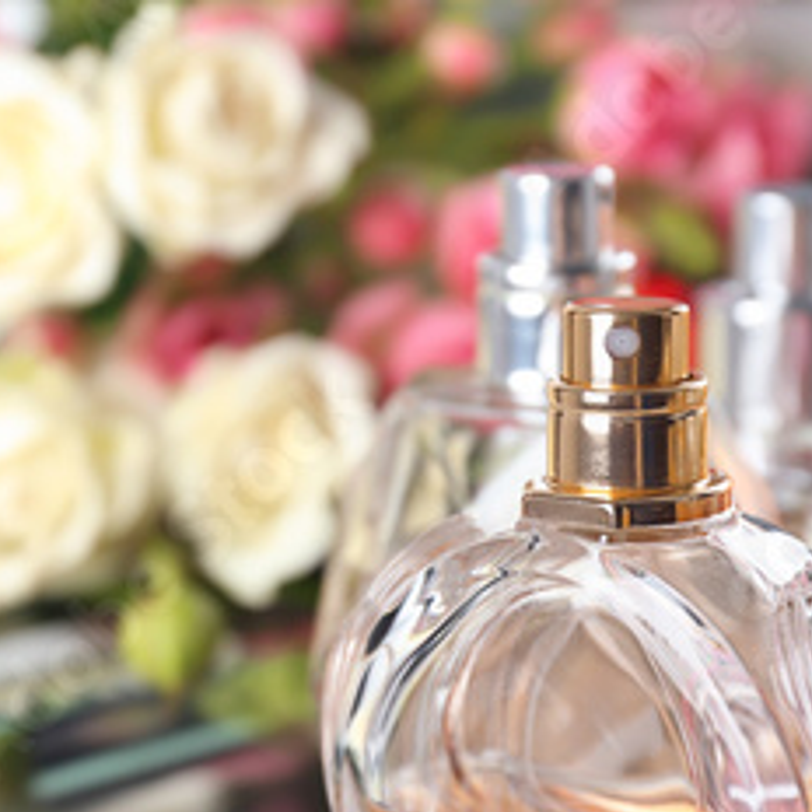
### how far apart the gold spray nozzle at (628, 421) and the silver bottle cap at (792, 327)
Answer in meters.
0.112

### How long is the gold spray nozzle at (628, 421) from one end to the other, in meters?
0.023

### closer one? the silver bottle cap at (792, 327) / the gold spray nozzle at (628, 421)
gold spray nozzle

